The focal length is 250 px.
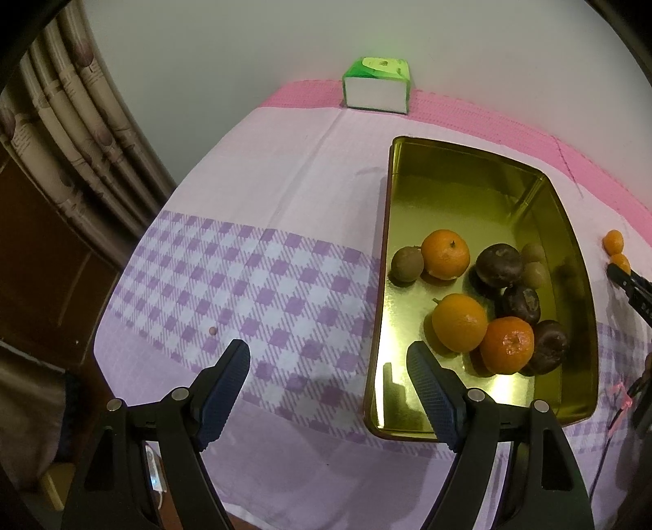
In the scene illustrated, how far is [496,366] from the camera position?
12.7 cm

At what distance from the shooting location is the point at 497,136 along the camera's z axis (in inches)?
10.77

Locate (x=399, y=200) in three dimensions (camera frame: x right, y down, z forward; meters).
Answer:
(0.067, -0.070, 0.218)

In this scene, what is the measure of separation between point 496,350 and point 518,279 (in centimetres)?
5.9

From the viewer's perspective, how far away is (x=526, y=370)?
0.451 ft

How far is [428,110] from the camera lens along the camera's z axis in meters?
0.311

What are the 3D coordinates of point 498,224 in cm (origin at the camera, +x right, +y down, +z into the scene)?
(16.7, -5.0, 19.8)

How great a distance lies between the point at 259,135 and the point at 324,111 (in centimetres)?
10.6

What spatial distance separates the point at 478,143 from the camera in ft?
0.871

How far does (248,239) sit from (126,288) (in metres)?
0.154

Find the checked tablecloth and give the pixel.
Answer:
[244,281]

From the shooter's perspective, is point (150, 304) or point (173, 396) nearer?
point (173, 396)

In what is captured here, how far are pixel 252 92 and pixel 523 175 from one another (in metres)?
0.567

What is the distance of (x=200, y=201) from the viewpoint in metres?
0.250

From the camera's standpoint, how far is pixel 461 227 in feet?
0.656

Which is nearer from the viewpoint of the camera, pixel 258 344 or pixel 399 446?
pixel 399 446

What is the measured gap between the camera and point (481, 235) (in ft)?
0.638

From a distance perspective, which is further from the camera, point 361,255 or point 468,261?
point 361,255

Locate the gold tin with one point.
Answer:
(578,253)
